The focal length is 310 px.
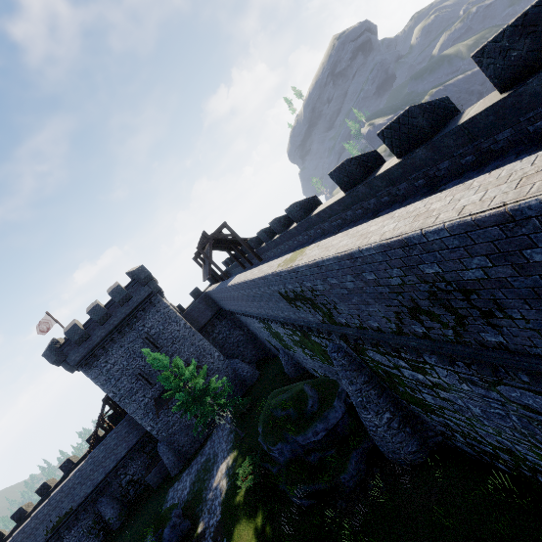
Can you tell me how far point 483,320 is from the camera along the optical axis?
4.74 m

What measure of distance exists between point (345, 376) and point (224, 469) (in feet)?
53.9

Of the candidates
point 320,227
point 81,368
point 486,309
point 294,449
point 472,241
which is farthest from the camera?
point 81,368

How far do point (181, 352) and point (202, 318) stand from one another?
466 centimetres

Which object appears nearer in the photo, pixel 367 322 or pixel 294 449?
pixel 367 322

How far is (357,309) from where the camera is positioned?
7819 millimetres

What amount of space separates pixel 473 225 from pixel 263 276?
8653 millimetres

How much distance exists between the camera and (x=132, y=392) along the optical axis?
30.6 meters

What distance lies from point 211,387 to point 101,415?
57.8 feet

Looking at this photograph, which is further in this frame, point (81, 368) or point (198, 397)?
point (81, 368)

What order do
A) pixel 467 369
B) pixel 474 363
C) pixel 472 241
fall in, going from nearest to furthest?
1. pixel 472 241
2. pixel 474 363
3. pixel 467 369

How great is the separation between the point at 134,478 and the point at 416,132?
132 ft

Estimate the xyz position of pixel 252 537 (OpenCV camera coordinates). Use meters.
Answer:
(-0.99, 14.30, 17.21)

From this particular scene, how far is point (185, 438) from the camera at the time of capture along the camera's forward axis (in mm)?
31442

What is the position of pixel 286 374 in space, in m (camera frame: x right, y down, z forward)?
(1.38, 9.58, 29.48)

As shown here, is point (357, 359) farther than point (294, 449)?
No

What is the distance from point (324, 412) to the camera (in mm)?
16435

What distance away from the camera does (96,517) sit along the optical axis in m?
31.9

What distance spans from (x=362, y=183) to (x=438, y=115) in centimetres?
308

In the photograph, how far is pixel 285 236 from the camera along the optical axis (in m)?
18.2

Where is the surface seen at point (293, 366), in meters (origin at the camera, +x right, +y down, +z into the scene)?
(1.90, 8.34, 27.78)

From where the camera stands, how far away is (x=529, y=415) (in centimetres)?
692

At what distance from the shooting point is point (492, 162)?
6.77 metres
